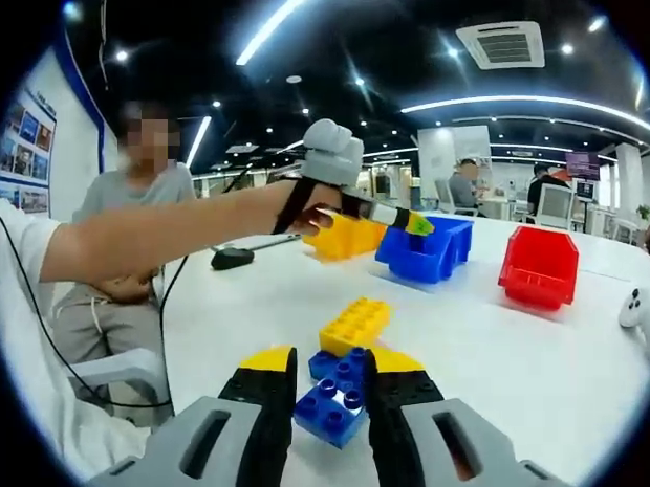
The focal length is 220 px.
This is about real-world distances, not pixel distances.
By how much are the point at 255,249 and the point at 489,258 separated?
564mm

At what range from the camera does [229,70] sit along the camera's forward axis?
6.722 ft

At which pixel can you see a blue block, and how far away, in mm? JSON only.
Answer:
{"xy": [330, 408], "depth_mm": 85}

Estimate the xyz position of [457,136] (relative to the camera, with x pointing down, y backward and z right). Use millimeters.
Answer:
(-1986, -3191, 2434)

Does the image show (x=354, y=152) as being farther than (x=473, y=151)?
No

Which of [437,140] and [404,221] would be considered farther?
[437,140]

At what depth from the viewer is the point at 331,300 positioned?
287 millimetres

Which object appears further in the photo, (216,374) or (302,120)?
(302,120)

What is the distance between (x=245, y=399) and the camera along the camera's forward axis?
0.058m

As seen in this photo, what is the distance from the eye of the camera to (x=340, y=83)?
2.728m

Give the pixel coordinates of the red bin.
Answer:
[538,266]

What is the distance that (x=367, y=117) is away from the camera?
399.3 cm

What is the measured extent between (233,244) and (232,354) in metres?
0.484

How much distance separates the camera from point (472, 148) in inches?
118.34

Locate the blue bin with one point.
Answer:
(430,253)

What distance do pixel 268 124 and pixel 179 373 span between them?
15.671ft

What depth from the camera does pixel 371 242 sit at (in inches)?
19.00

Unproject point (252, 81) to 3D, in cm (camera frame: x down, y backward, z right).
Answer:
(-235.6, -243.7, -107.1)

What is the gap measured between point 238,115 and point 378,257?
169.23 inches

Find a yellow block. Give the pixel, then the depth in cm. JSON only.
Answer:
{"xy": [354, 326], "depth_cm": 16.0}

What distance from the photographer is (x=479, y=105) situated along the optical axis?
109.22 inches
